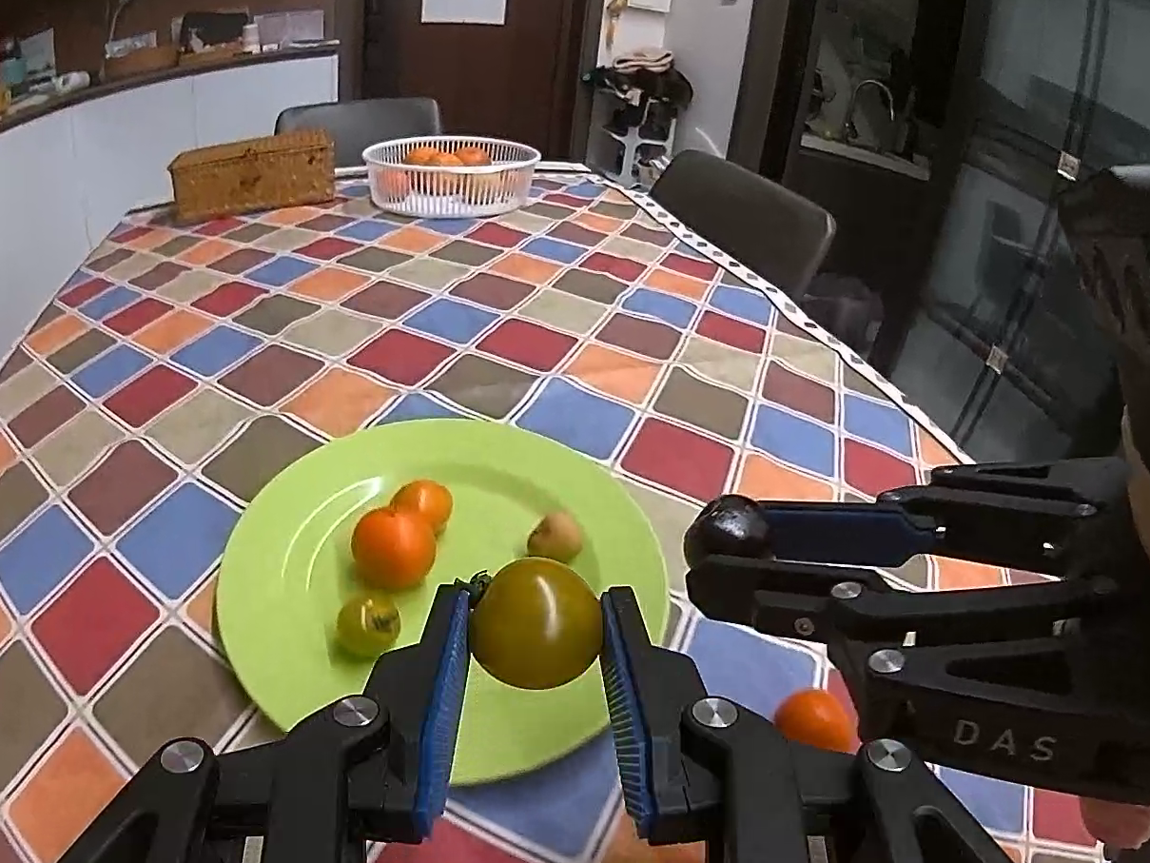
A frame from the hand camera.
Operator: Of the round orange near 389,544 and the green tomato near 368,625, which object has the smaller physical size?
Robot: green tomato
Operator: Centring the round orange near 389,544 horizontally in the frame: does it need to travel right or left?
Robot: right
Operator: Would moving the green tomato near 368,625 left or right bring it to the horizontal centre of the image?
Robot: right
